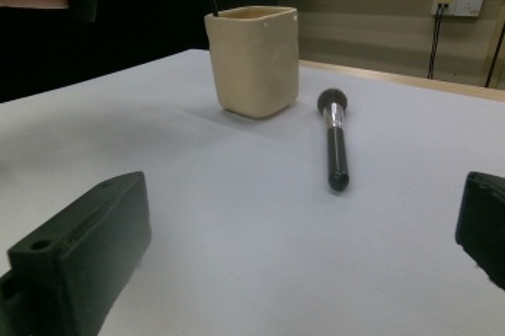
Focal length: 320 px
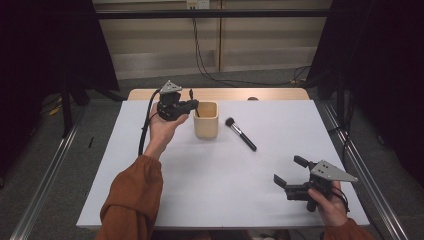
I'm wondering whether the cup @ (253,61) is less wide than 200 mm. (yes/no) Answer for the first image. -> Yes.
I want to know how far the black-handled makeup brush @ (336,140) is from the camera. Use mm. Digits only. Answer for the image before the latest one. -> 280
